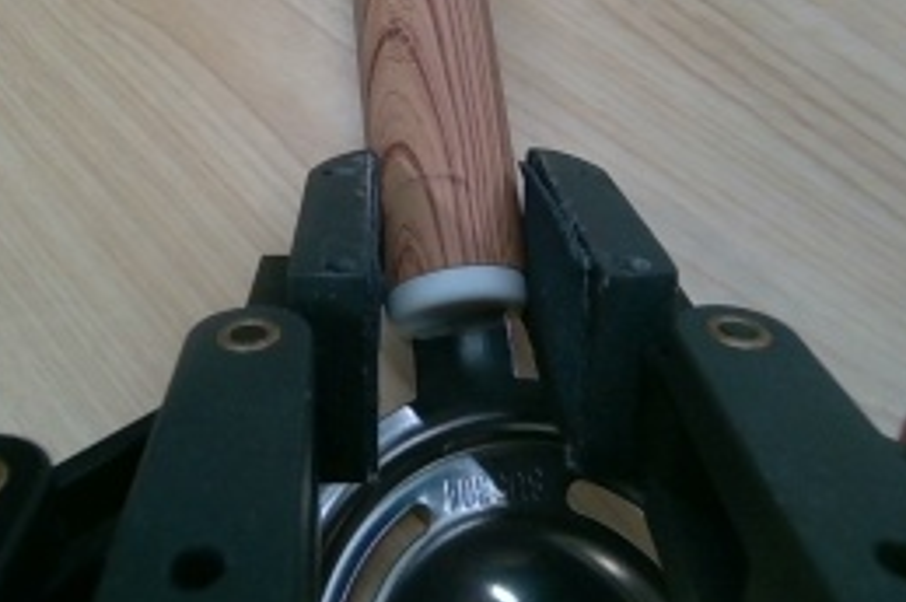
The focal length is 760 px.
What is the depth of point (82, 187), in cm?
13.4
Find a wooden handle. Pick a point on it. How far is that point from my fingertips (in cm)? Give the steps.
Where the fingertips would meet: at (466, 250), depth ≈ 11.2 cm
Wooden handle: at (428, 50), depth ≈ 10.2 cm
Ahead = object depth - fingertip depth = 10.2 - 11.2 = -1.0 cm
Right of the fingertips ≈ -0.6 cm
Down from the fingertips ≈ -2.8 cm
Total distance = √(ahead² + right² + down²) = √((-1.0)² + (-0.6)² + (-2.8)²) = 3.0 cm
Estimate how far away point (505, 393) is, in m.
0.09
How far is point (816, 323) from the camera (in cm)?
10.8
